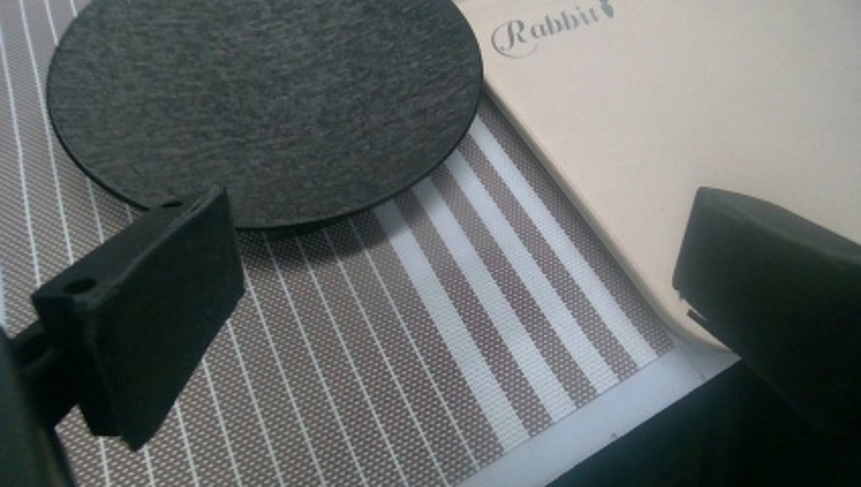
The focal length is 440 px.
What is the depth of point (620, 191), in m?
0.23
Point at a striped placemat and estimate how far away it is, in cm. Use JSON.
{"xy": [407, 335], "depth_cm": 18.3}
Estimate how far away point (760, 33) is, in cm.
29.9
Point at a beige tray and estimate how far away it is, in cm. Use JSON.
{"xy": [689, 100], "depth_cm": 26.2}
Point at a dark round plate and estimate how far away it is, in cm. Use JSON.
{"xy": [265, 96], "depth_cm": 22.6}
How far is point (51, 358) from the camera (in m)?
0.06
